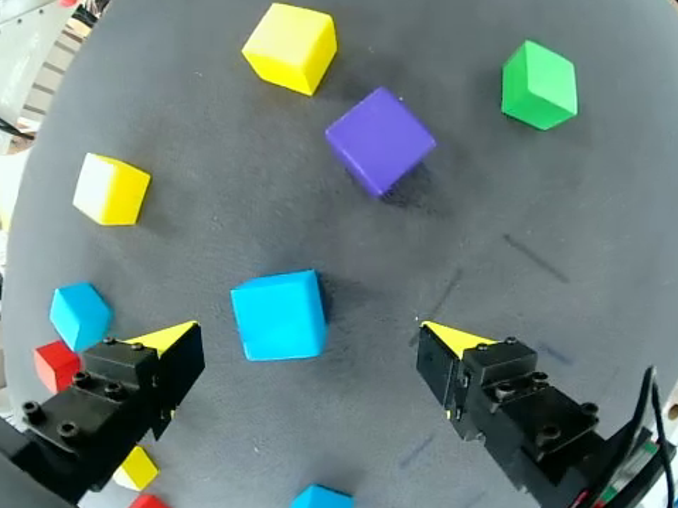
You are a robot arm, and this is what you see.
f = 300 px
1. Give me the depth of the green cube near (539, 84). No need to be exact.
roughly 9 centimetres
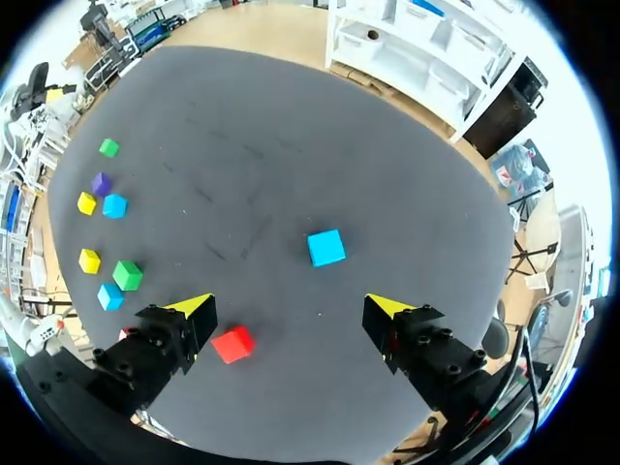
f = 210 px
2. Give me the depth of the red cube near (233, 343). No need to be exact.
roughly 17 centimetres
